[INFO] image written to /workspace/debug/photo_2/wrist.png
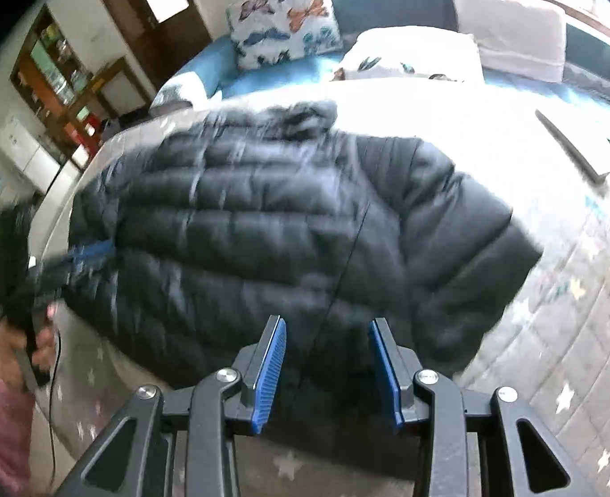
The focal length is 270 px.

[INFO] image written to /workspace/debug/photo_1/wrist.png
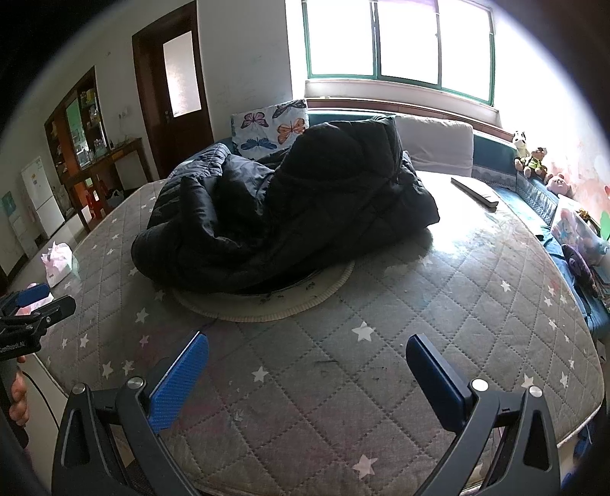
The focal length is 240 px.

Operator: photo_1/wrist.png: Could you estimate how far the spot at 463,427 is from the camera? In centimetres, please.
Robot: 4.4 cm.
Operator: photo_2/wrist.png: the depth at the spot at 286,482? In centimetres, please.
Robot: 15.5 cm.
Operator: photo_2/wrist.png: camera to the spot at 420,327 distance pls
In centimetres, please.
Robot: 12.3 cm.
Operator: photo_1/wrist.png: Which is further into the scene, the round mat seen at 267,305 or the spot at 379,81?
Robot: The spot at 379,81.
